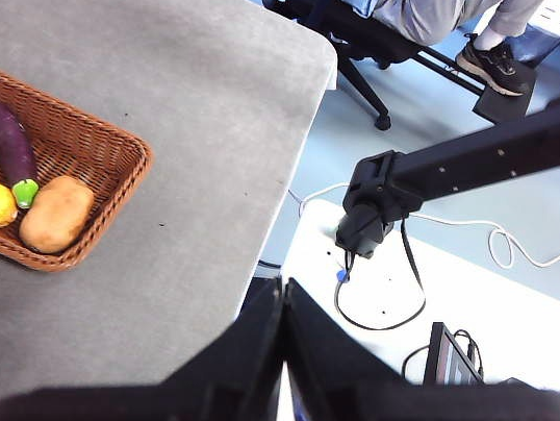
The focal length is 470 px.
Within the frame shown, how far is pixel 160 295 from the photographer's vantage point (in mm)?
549

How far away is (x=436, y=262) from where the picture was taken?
676 millimetres

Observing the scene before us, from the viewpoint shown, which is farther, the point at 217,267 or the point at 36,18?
the point at 36,18

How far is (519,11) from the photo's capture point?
4.910 feet

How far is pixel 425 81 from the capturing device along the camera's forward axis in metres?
2.127

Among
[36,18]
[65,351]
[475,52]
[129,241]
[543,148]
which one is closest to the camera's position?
[543,148]

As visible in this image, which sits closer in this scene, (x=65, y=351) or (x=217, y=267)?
(x=65, y=351)

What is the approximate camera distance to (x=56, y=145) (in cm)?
59.5

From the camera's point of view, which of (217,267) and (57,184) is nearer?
(57,184)

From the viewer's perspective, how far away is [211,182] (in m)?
0.649

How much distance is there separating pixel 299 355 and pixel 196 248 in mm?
507

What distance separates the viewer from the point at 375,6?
1.522m

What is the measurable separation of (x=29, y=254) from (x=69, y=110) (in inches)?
7.26

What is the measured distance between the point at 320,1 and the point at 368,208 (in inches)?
43.46

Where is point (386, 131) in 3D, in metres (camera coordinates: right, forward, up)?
(0.429, 1.888, 0.316)

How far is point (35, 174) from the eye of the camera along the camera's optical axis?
1.759 feet

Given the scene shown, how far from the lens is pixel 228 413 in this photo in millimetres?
65

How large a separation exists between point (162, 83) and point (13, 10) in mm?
248

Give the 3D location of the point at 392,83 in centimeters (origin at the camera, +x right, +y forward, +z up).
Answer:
(49.4, 205.5, 55.5)

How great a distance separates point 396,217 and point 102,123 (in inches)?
14.51

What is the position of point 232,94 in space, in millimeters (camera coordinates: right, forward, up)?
(-75, 745, 184)

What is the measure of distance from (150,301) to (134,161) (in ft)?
0.557

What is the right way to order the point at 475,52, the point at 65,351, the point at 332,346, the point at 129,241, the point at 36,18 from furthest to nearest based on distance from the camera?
the point at 475,52 > the point at 36,18 > the point at 129,241 > the point at 65,351 > the point at 332,346
